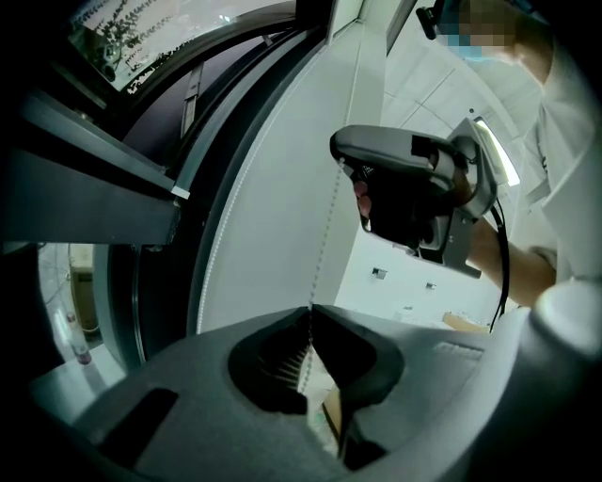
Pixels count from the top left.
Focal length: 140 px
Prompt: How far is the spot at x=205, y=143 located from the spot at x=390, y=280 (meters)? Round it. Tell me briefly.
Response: Somewhere around 2.2 m.

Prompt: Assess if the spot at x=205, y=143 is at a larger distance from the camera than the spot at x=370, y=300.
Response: No.

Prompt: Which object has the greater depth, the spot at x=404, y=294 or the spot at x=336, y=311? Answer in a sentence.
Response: That would be the spot at x=404, y=294.

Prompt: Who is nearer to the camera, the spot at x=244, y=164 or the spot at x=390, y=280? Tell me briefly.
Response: The spot at x=244, y=164, by the look of it.

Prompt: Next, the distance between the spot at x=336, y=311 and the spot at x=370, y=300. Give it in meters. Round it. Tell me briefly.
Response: Just about 2.0 m.

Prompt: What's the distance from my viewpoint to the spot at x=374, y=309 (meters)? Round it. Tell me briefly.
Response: 1.7 m or so.

